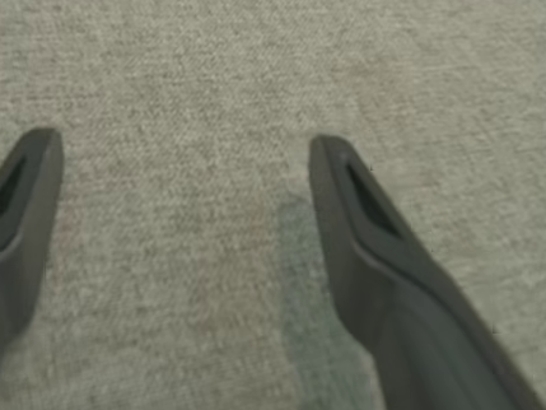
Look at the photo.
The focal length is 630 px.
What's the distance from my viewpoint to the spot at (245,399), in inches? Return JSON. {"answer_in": 3.5}
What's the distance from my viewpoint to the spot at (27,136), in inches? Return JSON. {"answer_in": 3.5}
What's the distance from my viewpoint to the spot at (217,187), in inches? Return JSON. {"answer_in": 4.1}
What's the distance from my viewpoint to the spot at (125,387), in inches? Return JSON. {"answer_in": 3.3}
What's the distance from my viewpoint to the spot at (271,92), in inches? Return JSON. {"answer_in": 4.8}
